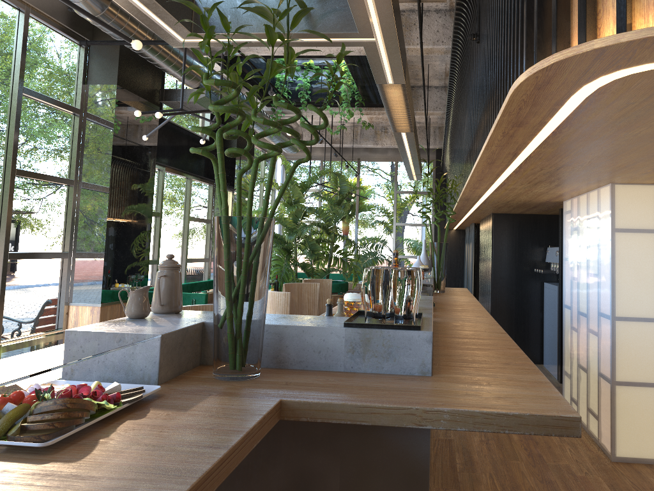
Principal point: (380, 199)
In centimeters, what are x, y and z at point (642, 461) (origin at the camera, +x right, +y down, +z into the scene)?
(189, 188, 408)

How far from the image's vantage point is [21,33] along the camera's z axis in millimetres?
5560

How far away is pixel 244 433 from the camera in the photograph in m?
1.30

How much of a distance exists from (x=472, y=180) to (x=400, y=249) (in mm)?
10021

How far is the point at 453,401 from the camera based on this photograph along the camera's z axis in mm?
1623

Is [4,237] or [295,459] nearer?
[295,459]

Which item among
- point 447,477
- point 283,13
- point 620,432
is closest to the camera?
point 283,13

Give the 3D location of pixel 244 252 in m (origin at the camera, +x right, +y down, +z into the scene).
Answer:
(-0.43, 0.17, 1.79)

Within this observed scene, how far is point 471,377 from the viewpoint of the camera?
1945 millimetres

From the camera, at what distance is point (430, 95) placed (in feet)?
33.7

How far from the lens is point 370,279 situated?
205 centimetres

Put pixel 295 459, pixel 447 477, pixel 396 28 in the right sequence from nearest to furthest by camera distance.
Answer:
pixel 295 459
pixel 396 28
pixel 447 477

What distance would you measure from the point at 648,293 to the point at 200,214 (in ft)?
25.6

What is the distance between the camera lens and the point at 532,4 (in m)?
1.91

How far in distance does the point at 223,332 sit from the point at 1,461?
74 cm

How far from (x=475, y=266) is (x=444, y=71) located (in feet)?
12.7

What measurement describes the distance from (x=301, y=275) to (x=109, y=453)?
1316cm

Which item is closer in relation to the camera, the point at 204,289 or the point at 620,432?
the point at 620,432

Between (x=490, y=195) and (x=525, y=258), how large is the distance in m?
2.60

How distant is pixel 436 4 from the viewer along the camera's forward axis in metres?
6.85

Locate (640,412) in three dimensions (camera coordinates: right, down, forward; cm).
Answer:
(189, 154, 411)

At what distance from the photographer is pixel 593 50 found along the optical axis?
1.52 m
